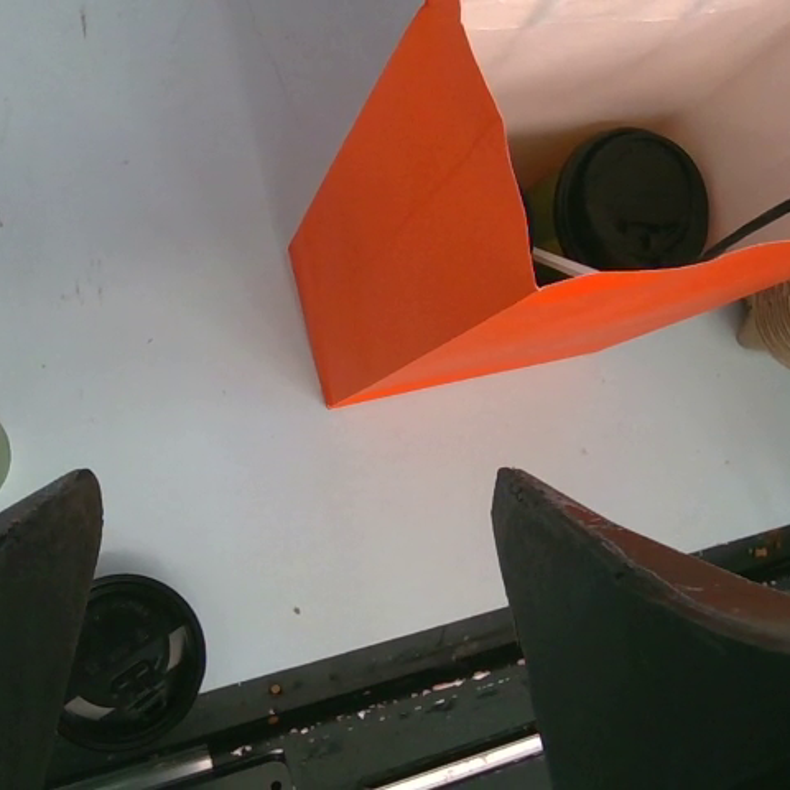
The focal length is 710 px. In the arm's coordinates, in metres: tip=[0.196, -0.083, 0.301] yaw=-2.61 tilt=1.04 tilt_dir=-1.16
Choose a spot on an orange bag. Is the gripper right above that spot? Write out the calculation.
Orange bag: at (432, 313)
Going straight down, the gripper lands at: (205, 496)
Gap right in the picture ~ 0.076 m
Gap up in the picture ~ 0.069 m
Picture right, in the arm's axes = (cos(yaw), sin(yaw)) = (cos(-2.61), sin(-2.61)) = (-0.862, -0.507)
Picture up, in the arm's axes = (-sin(yaw), cos(yaw)) = (0.507, -0.862)
Move = gap right * picture right + gap up * picture up = 0.076 * (-0.862, -0.507) + 0.069 * (0.507, -0.862) = (-0.031, -0.098) m
Goal = tip + move = (0.196, -0.083) + (-0.031, -0.098) = (0.165, -0.181) m
Length of the move = sqrt((-0.031)**2 + (-0.098)**2) = 0.103 m
Lined up (within 0.02 m)? 0.103 >= 0.02, so no
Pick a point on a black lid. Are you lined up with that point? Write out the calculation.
Black lid: at (631, 190)
Going straight down, the gripper lands at: (205, 496)
Gap right in the picture ~ 0.209 m
Gap up in the picture ~ 0.156 m
Picture right, in the arm's axes = (cos(yaw), sin(yaw)) = (cos(-2.61), sin(-2.61)) = (-0.862, -0.507)
Picture up, in the arm's axes = (-sin(yaw), cos(yaw)) = (0.507, -0.862)
Move = gap right * picture right + gap up * picture up = 0.209 * (-0.862, -0.507) + 0.156 * (0.507, -0.862) = (-0.101, -0.240) m
Goal = tip + move = (0.196, -0.083) + (-0.101, -0.240) = (0.095, -0.323) m
Length of the move = sqrt((-0.101)**2 + (-0.240)**2) = 0.260 m
Lined up (within 0.02 m)? 0.260 >= 0.02, so no
